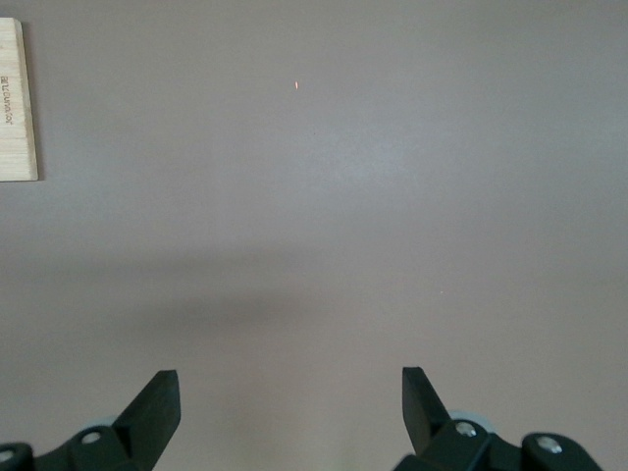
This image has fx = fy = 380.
What distance separates point column 263, row 266 from the camera (centimeters)?
Answer: about 62.0 cm
How far does the camera sit from point column 407, row 400 (centimeters)?
Answer: about 14.6 cm
Please tell me the depth of point column 346, row 61 as seen from the camera. Give it in centimeters.
Answer: about 59.9 cm
What's the z-distance of point column 526, row 214 from the camera (centimeters)?
Answer: about 62.5 cm
From this vantage point, how far off is point column 116, row 370 (centimeters)?
Answer: about 62.7 cm
Compute the depth of point column 57, row 356 in camera coordinates. Give it in centimeters.
Answer: about 62.2 cm
Tell me the distance from the camera to point column 508, row 417. Give it in centimeters.
Answer: about 65.0 cm
